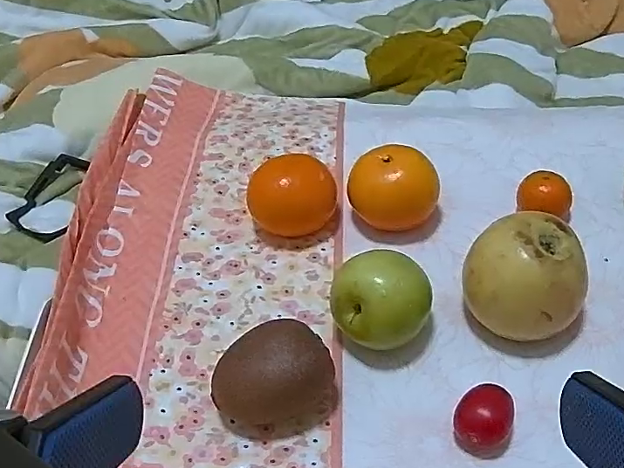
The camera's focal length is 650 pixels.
For the kiwi, the width is 6.4 centimetres.
